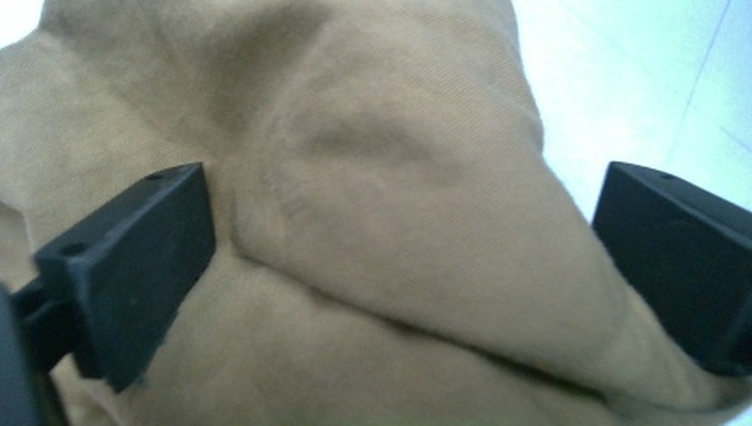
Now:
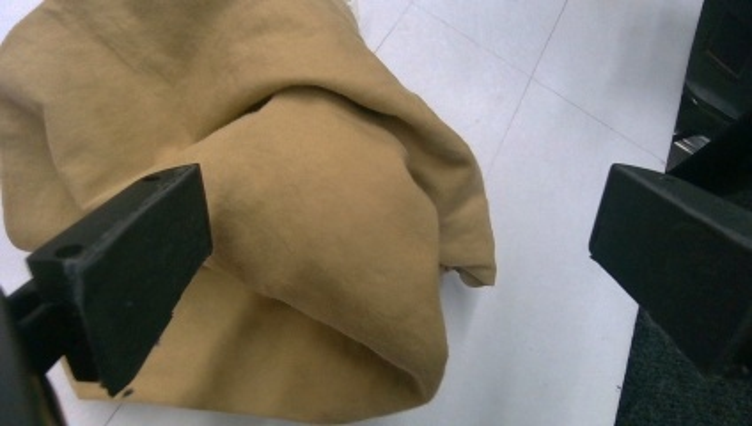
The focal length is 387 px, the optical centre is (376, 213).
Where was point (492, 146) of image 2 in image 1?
hidden
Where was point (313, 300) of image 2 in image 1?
moved
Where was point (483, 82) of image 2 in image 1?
[630, 108]
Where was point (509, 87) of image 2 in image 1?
[663, 117]
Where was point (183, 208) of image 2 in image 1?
on the gripper
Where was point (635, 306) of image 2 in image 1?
out of view
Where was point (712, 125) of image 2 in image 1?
out of view
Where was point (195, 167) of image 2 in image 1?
on the gripper
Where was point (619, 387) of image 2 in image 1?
out of view
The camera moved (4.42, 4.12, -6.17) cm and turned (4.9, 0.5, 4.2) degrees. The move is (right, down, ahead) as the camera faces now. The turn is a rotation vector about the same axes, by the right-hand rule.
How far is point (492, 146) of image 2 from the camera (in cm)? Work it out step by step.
Same point in image 1: hidden, so can't triangulate
Estimated depth ~ 22.7 cm
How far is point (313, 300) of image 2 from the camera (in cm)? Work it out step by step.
Same point in image 1: it moved, so can't triangulate
Estimated depth ~ 9.8 cm
